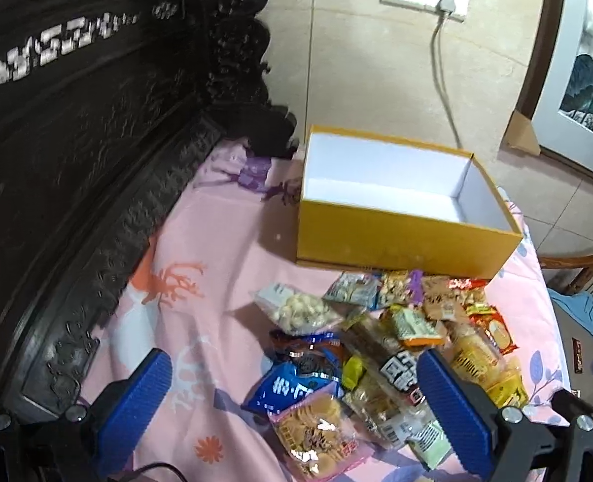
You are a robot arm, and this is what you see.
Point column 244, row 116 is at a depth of 23.0 inches.
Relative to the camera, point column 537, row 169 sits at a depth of 23.4 inches.
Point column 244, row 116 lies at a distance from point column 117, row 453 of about 24.3 inches.
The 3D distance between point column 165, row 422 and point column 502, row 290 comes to 21.0 inches.
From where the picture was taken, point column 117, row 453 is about 2.3 inches away.
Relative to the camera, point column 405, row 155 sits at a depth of 20.8 inches.
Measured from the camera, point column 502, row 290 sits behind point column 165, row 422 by 5.9 inches.
